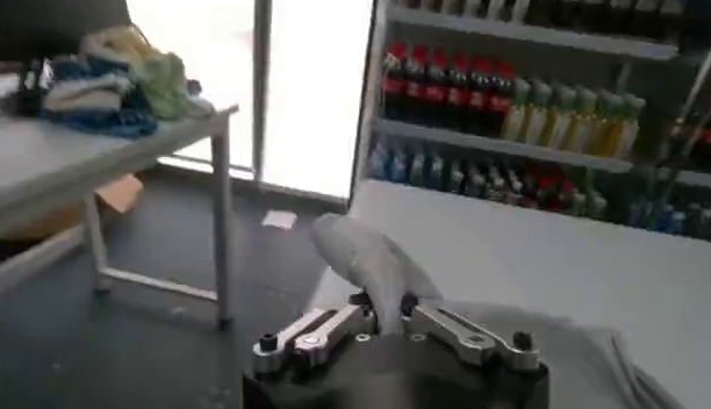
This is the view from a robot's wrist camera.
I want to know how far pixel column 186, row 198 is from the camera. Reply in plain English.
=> From where the picture was taken, pixel column 186, row 198 is about 2.19 m away.
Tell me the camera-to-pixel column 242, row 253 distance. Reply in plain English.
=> Relative to the camera, pixel column 242, row 253 sits at a depth of 1.79 m.
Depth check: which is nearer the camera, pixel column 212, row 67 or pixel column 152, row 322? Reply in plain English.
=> Of pixel column 152, row 322 and pixel column 212, row 67, the one nearer the lens is pixel column 152, row 322.
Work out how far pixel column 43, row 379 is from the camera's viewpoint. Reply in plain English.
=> Pixel column 43, row 379 sits 1.14 m from the camera.
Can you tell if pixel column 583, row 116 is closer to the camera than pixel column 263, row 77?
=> Yes.
